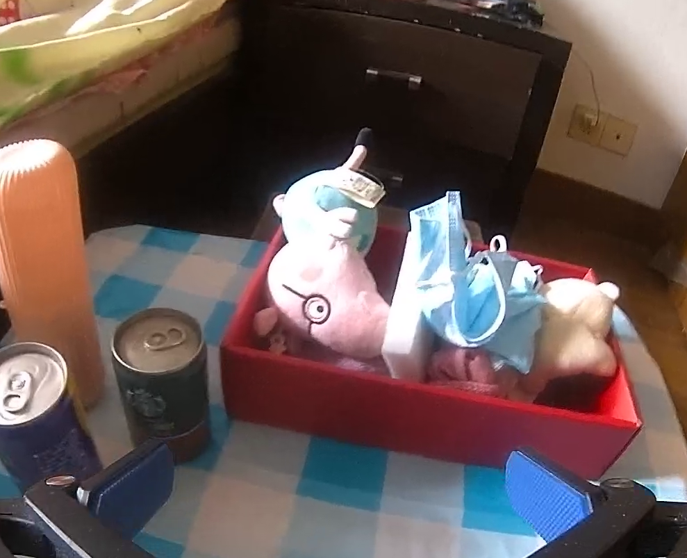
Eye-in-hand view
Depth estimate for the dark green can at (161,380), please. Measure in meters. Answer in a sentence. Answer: The dark green can at (161,380) has a depth from the camera of 0.257 m.
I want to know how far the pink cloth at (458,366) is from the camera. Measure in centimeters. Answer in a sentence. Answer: From the viewpoint of this photo, the pink cloth at (458,366) is 32.7 cm away.
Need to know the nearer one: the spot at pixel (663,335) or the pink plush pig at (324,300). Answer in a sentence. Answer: Checking the spot at pixel (663,335) against the pink plush pig at (324,300), the one with less depth is the pink plush pig at (324,300).
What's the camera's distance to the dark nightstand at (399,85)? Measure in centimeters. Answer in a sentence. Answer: The estimated depth of the dark nightstand at (399,85) from the camera is 80.8 cm.
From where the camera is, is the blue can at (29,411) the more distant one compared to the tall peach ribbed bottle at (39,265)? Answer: no
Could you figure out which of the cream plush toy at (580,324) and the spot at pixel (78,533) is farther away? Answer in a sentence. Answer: Of the cream plush toy at (580,324) and the spot at pixel (78,533), the camera is farther from the cream plush toy at (580,324).
